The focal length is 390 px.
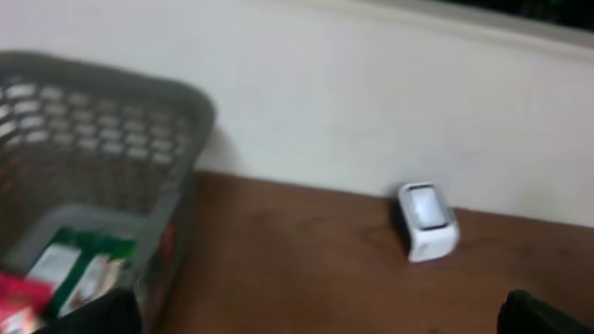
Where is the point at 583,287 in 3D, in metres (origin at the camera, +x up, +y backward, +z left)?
(-0.224, -0.695, -0.534)

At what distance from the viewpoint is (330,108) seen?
0.66 metres

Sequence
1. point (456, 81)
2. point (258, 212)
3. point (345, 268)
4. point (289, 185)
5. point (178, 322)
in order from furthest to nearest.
point (289, 185) → point (258, 212) → point (345, 268) → point (456, 81) → point (178, 322)

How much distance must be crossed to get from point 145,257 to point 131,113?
0.25 m

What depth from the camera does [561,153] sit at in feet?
2.24

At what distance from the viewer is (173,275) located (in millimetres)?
570

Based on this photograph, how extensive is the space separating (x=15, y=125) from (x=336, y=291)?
1.682 feet

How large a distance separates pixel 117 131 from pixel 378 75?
38.5cm

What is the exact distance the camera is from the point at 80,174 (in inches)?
23.55

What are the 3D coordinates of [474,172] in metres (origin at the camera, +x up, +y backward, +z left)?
(-0.011, -0.731, -0.339)

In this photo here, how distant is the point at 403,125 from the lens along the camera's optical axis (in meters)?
0.67

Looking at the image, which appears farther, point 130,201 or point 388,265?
point 388,265

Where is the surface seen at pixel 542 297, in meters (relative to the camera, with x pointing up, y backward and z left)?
(-0.231, -0.669, -0.437)

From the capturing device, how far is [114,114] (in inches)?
20.51

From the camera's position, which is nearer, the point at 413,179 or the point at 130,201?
the point at 130,201

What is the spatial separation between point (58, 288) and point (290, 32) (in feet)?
1.55

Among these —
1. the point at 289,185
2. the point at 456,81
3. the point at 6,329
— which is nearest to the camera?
the point at 6,329

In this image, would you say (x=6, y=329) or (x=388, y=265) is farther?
(x=388, y=265)

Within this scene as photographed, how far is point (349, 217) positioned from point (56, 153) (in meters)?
0.49

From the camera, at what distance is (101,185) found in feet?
1.99

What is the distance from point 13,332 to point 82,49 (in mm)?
408

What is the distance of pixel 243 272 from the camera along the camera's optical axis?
0.63 meters

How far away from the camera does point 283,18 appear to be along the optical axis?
56.2 centimetres
